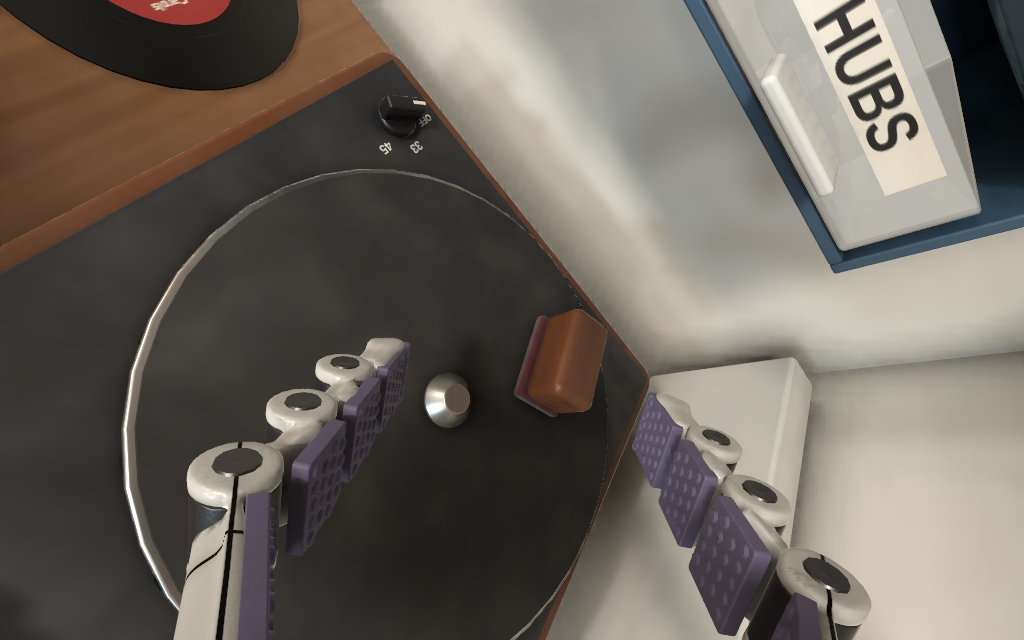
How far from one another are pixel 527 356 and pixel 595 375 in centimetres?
4.5

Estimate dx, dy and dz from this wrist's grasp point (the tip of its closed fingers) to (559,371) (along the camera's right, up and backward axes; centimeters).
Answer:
(2.4, 0.0, -11.8)

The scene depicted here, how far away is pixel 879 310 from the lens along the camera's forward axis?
0.365m

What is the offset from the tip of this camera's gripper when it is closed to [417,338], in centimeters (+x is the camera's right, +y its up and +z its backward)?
(-5.7, 2.0, -10.8)

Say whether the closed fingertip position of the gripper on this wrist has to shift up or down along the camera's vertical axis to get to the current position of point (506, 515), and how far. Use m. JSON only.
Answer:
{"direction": "down", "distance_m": 0.084}

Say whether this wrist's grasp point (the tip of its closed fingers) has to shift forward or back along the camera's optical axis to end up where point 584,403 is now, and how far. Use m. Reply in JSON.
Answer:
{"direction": "forward", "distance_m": 0.122}

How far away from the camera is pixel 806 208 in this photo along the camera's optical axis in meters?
0.176

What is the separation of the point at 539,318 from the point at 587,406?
7.0cm

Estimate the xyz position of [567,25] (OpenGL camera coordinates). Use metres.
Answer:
(0.041, 0.216, -0.334)

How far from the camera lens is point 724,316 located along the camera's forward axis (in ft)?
1.454

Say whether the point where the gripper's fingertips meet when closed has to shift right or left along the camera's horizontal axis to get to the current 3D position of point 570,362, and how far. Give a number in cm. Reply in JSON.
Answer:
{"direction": "right", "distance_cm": 3.0}

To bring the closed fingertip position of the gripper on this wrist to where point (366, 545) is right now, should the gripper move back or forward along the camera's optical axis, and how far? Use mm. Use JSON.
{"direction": "forward", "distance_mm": 69}

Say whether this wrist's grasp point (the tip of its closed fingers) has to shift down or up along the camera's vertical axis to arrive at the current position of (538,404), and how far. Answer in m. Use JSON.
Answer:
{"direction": "down", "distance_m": 0.023}

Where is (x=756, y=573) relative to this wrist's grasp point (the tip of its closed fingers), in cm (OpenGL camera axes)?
(4.5, -2.0, 5.6)

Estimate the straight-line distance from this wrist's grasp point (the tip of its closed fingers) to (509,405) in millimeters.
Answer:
139

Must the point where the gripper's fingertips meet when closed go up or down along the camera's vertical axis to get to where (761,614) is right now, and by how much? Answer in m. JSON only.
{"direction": "down", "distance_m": 0.028}

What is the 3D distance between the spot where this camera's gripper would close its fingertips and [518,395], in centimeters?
13.7

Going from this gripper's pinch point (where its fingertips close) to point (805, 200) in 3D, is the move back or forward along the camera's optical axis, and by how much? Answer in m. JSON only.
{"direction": "forward", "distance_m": 0.027}

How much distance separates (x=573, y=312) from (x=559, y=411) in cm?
6.3

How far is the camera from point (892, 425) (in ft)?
1.161
